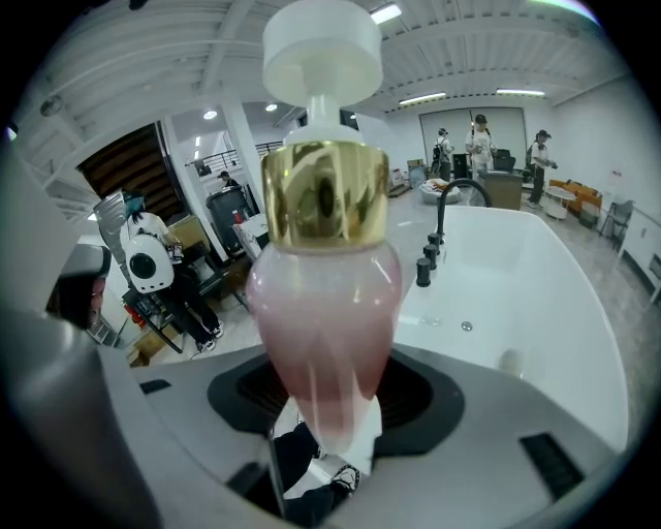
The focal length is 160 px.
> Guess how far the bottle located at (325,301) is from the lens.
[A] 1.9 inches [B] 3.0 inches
[A]
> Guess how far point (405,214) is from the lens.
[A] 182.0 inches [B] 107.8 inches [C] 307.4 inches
[B]
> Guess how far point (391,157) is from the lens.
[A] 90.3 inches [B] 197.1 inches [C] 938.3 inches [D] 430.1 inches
[B]
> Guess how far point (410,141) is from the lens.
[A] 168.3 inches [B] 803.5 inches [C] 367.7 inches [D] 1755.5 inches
[A]
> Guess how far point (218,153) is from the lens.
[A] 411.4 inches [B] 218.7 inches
[B]
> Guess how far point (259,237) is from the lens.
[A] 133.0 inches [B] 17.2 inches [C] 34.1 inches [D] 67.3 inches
[D]
